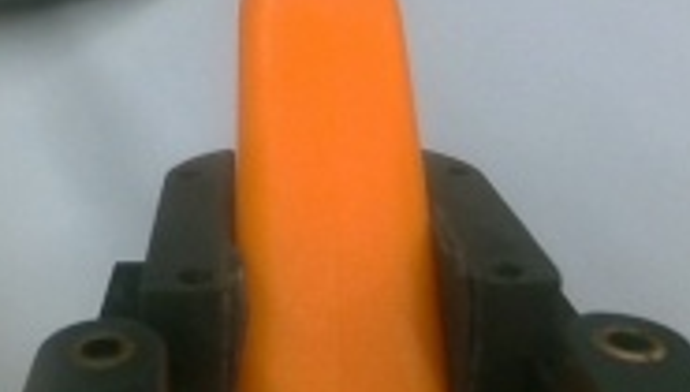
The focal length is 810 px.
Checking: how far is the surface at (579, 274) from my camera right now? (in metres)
0.199
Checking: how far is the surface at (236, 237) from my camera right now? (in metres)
0.086
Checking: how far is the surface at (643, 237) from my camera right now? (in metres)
0.208
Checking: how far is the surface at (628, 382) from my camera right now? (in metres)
0.068
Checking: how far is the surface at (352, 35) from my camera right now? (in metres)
0.082
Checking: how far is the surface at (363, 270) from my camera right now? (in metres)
0.082
